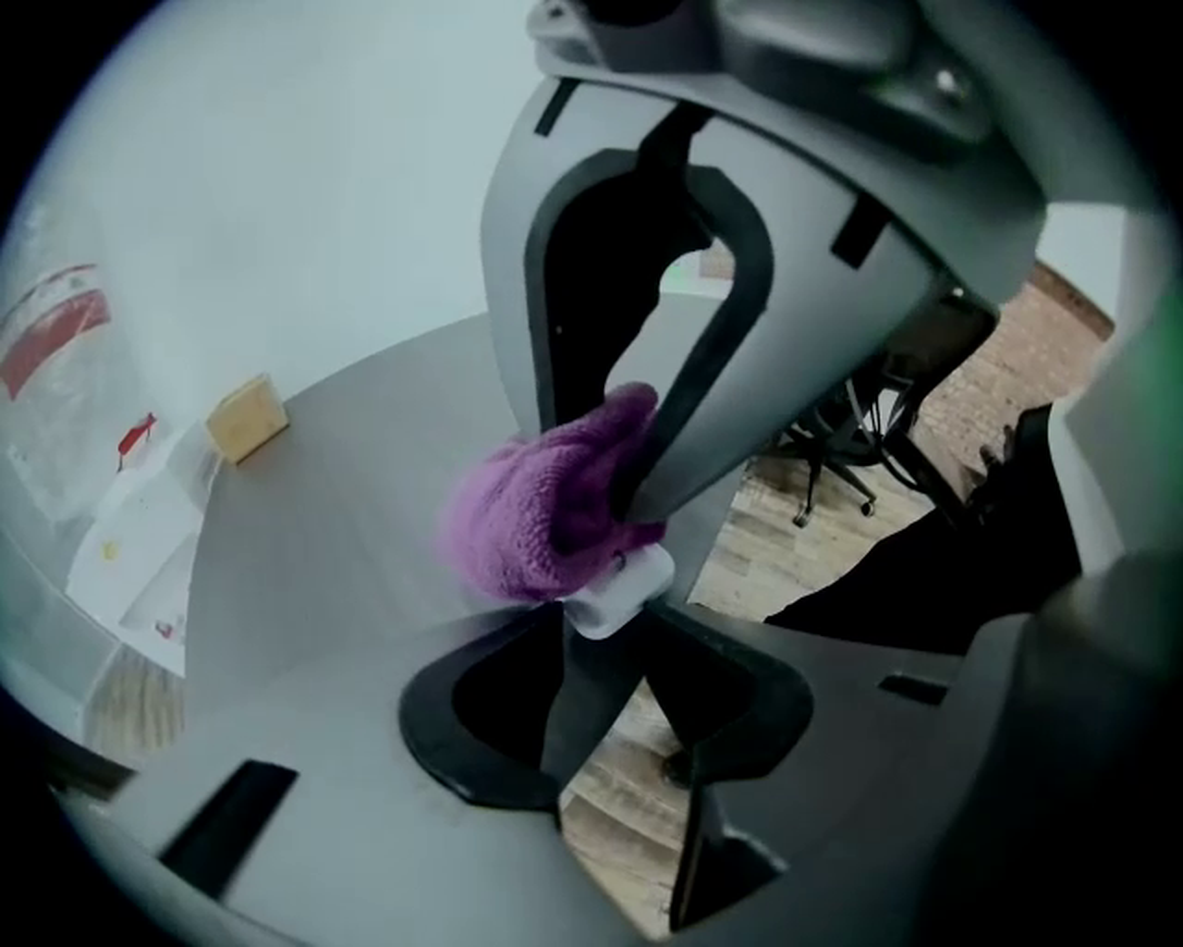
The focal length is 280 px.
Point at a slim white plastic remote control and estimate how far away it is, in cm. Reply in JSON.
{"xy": [620, 589], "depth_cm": 8.8}
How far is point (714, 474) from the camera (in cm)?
8.0
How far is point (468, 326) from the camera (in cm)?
59.3
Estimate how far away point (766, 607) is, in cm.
75.8
